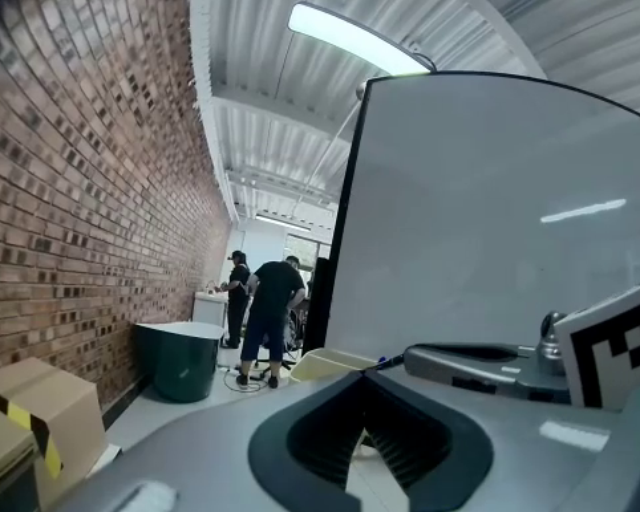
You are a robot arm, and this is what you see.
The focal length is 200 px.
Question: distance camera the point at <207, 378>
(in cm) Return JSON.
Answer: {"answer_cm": 148.2}

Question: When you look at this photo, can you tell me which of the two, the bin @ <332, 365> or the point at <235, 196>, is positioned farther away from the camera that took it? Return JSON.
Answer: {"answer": "point at <235, 196>"}

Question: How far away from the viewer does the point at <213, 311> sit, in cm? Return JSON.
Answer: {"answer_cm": 287.4}

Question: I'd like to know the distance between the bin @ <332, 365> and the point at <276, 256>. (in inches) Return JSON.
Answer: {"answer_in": 159.4}

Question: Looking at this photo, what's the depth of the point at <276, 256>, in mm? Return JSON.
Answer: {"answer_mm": 4218}

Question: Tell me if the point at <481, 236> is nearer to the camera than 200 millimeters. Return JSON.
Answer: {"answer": false}

